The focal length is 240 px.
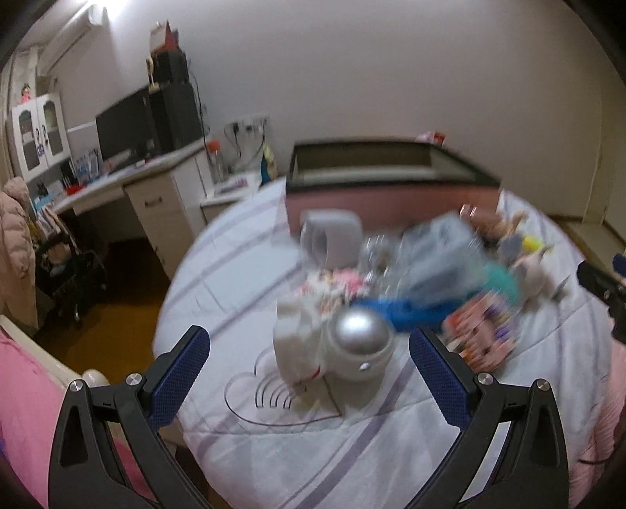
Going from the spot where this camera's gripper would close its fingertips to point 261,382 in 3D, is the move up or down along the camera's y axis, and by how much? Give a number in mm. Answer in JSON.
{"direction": "down", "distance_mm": 36}

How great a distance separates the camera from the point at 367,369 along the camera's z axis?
112 mm

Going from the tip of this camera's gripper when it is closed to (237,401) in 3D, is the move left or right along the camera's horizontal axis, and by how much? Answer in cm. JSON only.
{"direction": "left", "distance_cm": 4.0}

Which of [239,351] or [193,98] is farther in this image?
[193,98]

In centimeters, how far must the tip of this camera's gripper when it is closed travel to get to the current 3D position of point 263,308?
4.3

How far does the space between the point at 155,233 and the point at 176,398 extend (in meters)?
1.159

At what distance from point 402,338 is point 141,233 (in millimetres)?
2085

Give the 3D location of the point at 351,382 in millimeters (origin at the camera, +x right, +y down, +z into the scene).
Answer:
(24, 69, 118)

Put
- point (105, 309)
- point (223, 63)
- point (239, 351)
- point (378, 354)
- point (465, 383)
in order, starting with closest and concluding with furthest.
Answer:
point (465, 383)
point (378, 354)
point (239, 351)
point (223, 63)
point (105, 309)

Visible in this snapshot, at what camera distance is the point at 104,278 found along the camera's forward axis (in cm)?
122.9

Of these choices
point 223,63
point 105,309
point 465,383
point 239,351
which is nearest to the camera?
point 465,383

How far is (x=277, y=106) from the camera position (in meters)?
1.129

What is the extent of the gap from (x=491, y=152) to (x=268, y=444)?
75.07 inches

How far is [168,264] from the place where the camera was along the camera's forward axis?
1113 mm

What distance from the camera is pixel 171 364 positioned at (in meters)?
0.074

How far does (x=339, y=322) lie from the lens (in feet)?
0.420

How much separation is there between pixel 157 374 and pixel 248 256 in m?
0.153

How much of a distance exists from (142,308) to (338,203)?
1380 mm

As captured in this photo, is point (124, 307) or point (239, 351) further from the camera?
point (124, 307)

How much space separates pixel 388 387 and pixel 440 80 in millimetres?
1595

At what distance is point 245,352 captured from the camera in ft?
0.439

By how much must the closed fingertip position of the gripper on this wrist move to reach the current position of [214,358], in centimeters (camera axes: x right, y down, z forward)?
(-5.7, 2.8, 0.1)

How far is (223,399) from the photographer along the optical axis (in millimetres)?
119

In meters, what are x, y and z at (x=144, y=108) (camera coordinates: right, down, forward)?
(-0.906, -0.833, 0.917)

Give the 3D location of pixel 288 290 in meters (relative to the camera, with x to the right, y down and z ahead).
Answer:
(-0.014, 0.024, 0.173)

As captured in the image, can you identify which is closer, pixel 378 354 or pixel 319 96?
pixel 378 354

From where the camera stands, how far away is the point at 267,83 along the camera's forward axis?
104.3 cm
